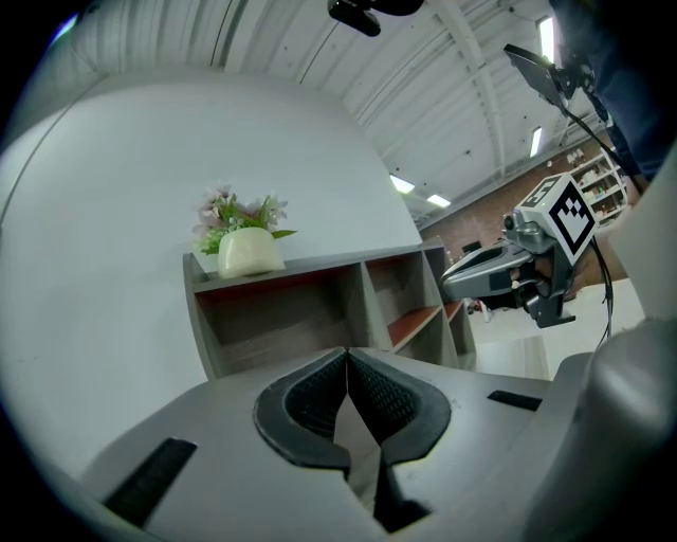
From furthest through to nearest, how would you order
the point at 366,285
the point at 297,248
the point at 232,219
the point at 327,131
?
1. the point at 327,131
2. the point at 297,248
3. the point at 366,285
4. the point at 232,219

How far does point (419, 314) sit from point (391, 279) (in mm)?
163

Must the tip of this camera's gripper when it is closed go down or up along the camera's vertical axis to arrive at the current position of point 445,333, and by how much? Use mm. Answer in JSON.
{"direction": "down", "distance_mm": 171}

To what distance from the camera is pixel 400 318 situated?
537mm

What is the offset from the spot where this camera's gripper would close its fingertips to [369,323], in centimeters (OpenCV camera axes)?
(5.7, 6.4, 23.0)

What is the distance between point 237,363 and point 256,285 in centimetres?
17.6

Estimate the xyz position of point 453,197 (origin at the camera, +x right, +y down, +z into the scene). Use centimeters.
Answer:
(302.6, -195.6, 354.1)

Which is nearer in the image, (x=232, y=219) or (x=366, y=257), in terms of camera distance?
(x=232, y=219)

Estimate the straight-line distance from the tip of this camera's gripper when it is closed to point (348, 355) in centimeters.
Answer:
1.3

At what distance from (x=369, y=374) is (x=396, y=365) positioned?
0.016 meters

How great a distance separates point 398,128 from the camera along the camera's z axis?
1.497 meters

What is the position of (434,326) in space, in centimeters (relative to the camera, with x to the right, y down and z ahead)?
(34.1, 20.4, 51.4)

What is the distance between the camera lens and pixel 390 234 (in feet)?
2.208

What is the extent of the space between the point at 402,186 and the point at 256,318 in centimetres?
247.6

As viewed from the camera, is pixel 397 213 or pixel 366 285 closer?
pixel 366 285

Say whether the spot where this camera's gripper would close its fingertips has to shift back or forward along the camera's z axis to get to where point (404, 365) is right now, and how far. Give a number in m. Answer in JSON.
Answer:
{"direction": "back", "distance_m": 0.036}

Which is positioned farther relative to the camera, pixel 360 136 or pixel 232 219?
pixel 360 136

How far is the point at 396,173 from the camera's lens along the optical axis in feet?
7.726

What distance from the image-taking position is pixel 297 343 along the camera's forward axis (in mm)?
338

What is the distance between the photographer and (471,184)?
2.967m

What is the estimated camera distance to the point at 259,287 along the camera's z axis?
0.255m

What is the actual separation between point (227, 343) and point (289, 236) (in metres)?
0.291

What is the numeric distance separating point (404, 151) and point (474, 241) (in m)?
3.224

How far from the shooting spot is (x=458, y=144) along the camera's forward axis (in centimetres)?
176.8

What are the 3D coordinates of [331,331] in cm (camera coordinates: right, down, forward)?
(-2.2, 15.7, 39.1)

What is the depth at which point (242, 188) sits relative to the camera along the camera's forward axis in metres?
0.370

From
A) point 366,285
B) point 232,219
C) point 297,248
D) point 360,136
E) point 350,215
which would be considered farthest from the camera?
point 360,136
